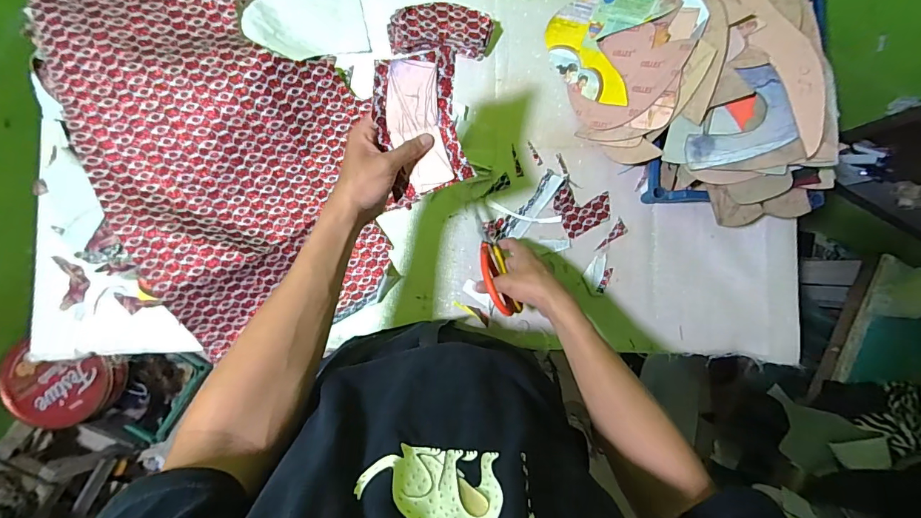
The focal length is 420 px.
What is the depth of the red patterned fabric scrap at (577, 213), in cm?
70.1
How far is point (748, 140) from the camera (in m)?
0.591
